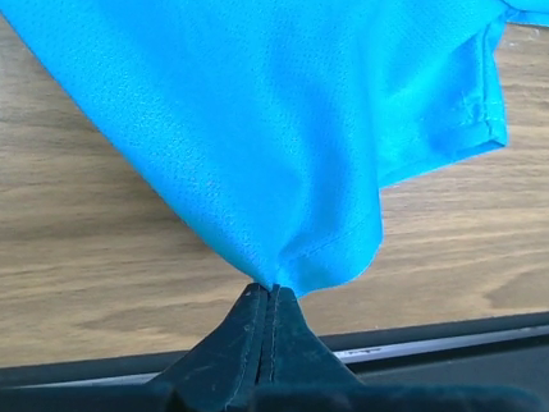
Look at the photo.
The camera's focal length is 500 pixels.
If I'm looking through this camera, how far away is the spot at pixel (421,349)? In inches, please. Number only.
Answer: 9.8
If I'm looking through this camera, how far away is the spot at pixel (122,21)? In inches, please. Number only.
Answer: 5.6
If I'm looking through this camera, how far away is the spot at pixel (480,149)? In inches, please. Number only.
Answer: 7.4
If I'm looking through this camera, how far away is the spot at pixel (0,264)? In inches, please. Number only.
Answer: 6.5
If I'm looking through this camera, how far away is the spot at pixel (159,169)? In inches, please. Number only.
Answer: 5.9
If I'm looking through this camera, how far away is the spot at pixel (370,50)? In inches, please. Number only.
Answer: 6.7
